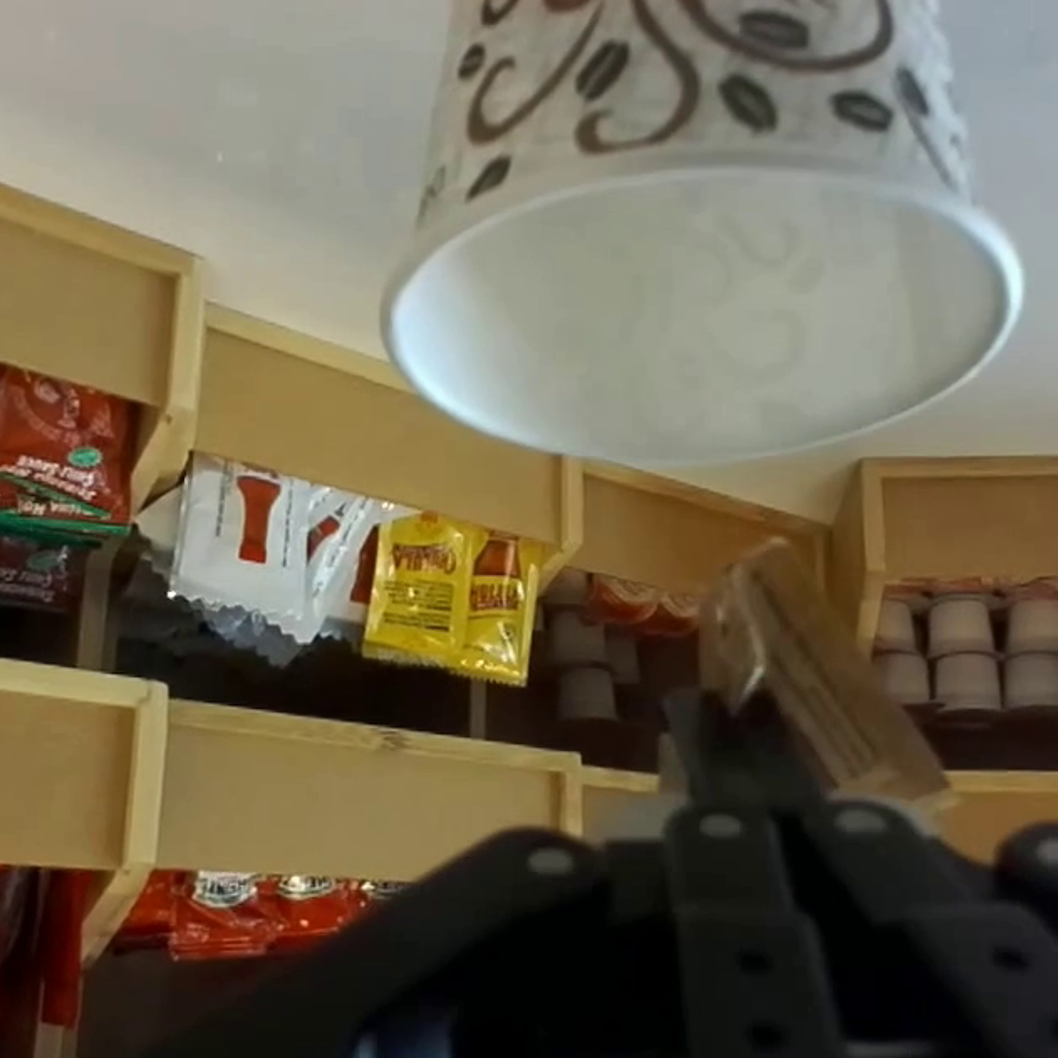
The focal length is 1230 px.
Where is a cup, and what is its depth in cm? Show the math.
Position in the image: (684, 99)
Opposite edges: (411, 234), (1005, 234)
Span in the image = 1005 - 411 = 594 px
Actual span ≈ 7.5 cm
Distance = focal length · actual span / span in the image = 1230 · 7.5 / 594 = 15.5 cm
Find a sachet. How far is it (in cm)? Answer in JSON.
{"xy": [844, 698], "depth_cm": 15.8}
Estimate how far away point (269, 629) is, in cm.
41.6
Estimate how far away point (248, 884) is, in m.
0.38
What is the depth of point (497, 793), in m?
0.43
